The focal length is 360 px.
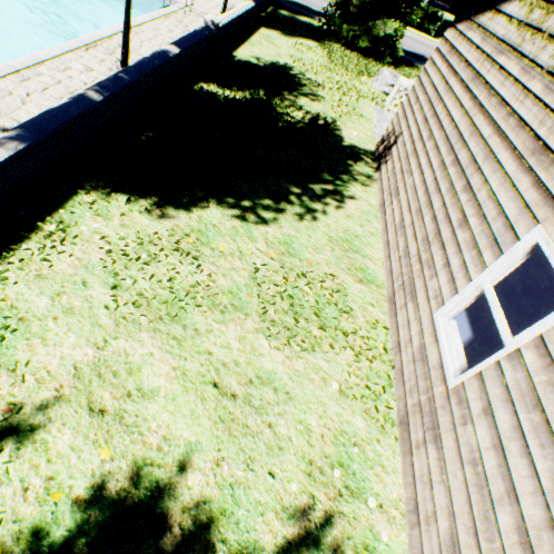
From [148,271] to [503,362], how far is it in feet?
13.5

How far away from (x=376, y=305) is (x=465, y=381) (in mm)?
2244

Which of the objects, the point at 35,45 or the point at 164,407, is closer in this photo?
the point at 164,407

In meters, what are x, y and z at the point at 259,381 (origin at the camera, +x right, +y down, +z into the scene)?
(-0.23, 1.24, 4.35)

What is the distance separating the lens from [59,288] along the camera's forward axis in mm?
4107

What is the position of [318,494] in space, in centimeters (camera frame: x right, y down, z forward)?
(41, 220, 381)

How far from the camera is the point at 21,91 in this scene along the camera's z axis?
20.6 feet

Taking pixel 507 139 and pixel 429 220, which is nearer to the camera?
pixel 507 139

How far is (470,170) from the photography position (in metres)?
5.22

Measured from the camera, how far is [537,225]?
146 inches

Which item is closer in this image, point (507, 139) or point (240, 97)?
point (507, 139)

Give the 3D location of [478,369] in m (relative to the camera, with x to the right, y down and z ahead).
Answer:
(1.98, 0.91, 3.76)

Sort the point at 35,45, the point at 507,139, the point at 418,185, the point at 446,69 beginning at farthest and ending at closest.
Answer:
the point at 35,45 > the point at 446,69 > the point at 418,185 > the point at 507,139

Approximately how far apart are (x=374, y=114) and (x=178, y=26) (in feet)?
24.9

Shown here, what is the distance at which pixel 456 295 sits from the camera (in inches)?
177

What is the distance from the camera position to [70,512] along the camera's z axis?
2.94 meters

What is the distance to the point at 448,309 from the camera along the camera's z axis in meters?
4.62

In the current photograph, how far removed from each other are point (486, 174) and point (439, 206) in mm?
905

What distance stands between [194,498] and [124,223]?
370cm

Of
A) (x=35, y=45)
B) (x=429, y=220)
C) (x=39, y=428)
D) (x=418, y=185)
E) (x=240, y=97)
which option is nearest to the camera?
(x=39, y=428)

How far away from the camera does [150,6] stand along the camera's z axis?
14.3 m

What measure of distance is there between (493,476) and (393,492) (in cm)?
120

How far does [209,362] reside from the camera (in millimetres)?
4257
